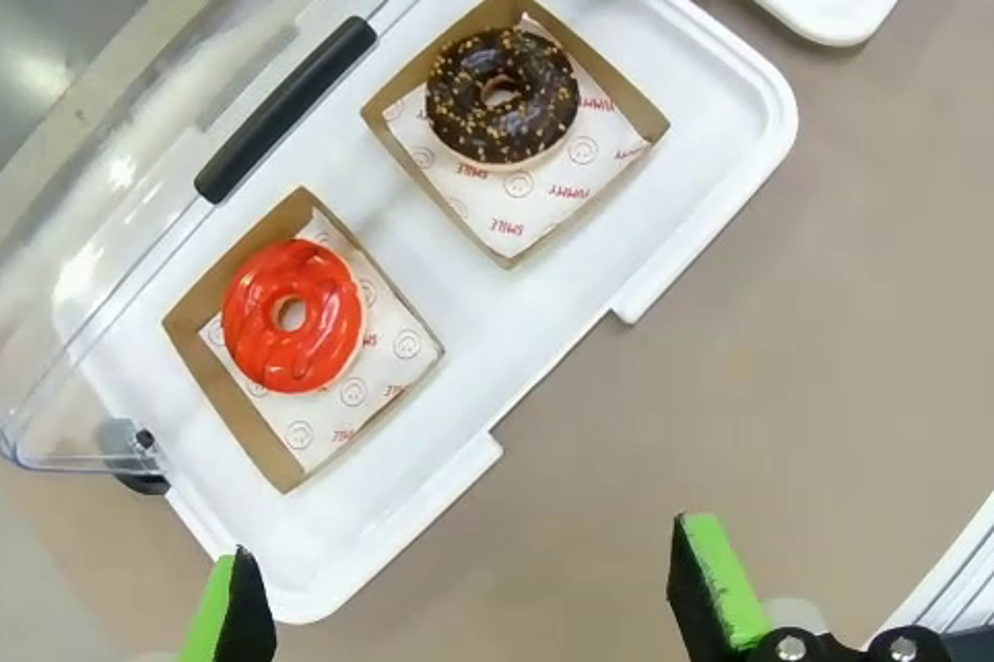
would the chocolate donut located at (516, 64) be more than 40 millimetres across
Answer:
Yes.
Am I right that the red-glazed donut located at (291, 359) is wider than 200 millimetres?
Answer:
No.
